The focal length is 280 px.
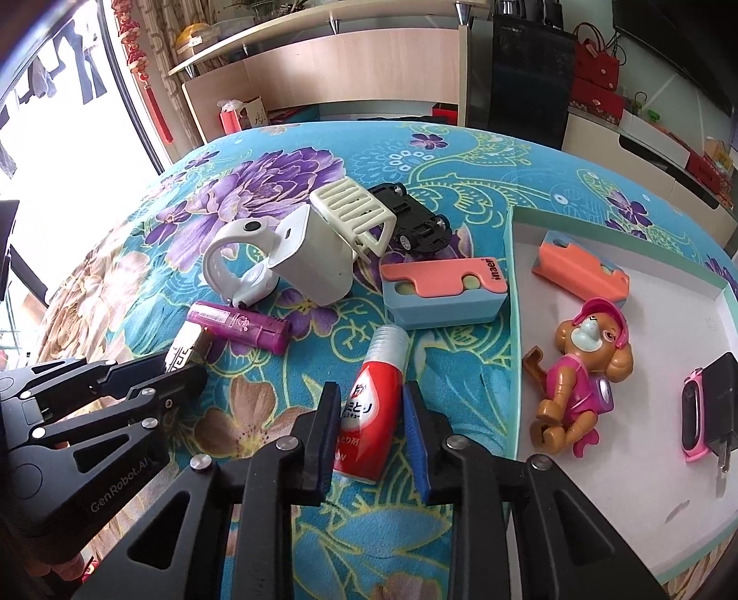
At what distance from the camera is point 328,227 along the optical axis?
14.9cm

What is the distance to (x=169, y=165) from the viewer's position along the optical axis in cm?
106.9

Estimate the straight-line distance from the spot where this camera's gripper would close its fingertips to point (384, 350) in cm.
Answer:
2.2

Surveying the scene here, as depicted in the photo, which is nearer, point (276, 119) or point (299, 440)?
point (299, 440)

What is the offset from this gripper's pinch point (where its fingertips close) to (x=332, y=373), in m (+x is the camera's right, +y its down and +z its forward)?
(-0.019, -0.008, 0.014)

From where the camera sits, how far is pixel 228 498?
62 mm

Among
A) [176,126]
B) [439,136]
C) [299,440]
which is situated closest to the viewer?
[299,440]

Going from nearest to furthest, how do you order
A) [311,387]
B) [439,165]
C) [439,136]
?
[311,387], [439,165], [439,136]

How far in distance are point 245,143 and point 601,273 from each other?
0.484m

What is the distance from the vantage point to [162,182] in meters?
0.341

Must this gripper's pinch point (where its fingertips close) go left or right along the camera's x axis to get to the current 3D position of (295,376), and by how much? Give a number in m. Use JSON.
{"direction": "left", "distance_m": 0.039}

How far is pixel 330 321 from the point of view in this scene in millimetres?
164

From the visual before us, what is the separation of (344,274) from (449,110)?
54.67 inches

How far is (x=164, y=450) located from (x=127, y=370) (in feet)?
0.230

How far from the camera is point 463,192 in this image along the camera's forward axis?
0.218 m

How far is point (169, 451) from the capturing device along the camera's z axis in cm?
12.1

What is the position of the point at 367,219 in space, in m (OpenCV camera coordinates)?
(0.000, -0.054, 0.149)

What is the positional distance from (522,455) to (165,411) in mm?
173

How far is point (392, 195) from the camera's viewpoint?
0.186 m

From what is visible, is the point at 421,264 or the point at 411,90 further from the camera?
the point at 411,90

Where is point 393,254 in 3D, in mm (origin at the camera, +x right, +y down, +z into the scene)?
(17, -42, 186)

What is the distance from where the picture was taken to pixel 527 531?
0.157 ft

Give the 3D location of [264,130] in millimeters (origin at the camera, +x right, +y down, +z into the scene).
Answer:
(-174, -315, 379)

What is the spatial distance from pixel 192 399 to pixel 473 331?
0.534ft

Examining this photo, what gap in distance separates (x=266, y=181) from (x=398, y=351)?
248 millimetres

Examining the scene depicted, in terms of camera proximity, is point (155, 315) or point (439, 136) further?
point (439, 136)

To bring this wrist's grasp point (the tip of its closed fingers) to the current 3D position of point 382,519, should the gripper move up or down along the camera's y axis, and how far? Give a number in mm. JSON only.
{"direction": "down", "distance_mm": 51}
